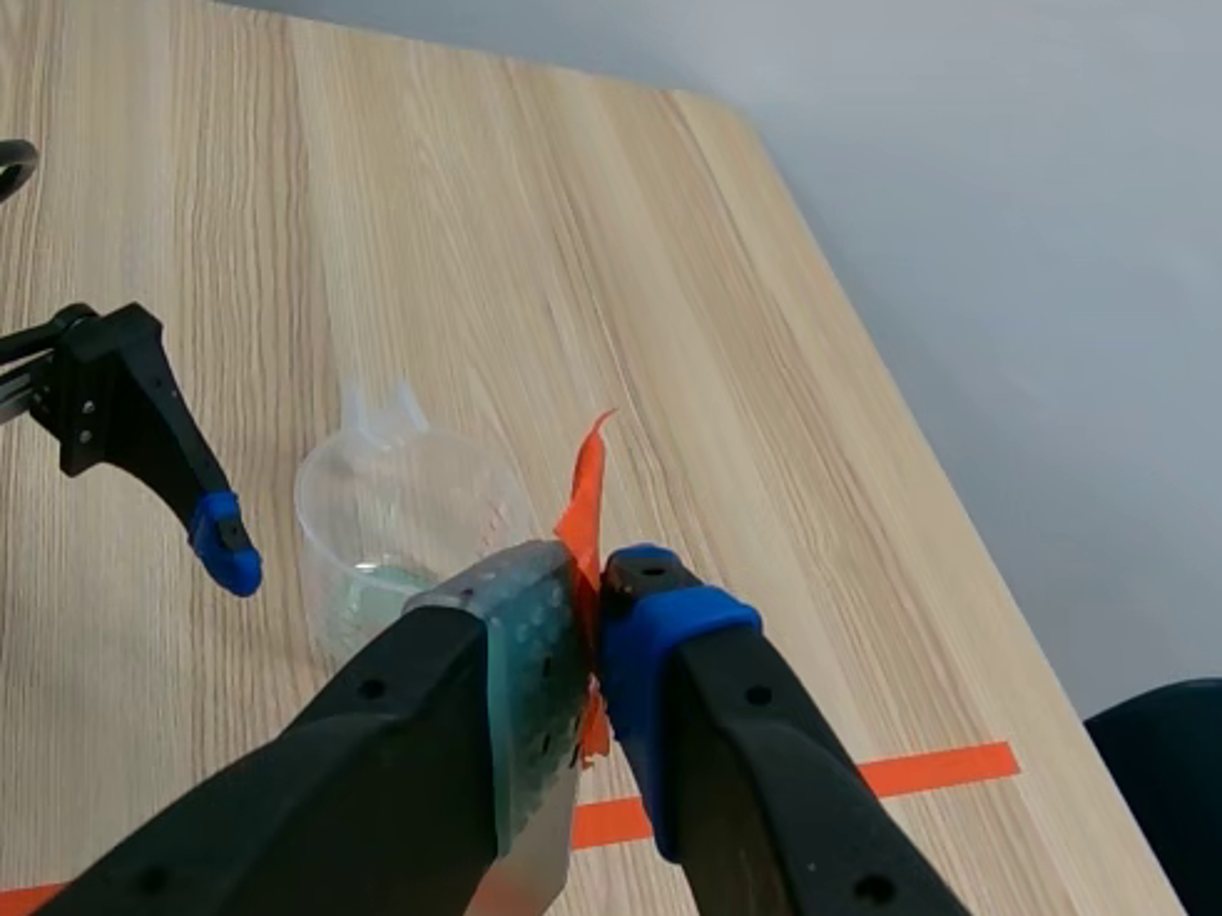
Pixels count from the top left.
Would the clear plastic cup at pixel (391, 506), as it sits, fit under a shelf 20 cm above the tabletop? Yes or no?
Yes
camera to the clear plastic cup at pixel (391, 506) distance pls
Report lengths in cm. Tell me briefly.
48.7 cm, roughly.
